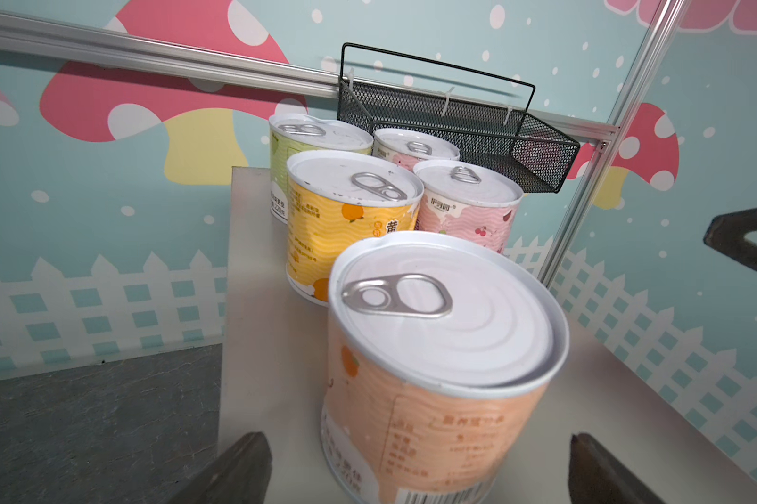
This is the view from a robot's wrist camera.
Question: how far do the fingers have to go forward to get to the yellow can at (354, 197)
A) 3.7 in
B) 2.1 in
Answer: A

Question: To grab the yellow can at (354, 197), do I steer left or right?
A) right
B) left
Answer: B

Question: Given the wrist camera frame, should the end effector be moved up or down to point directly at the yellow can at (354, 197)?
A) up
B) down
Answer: A

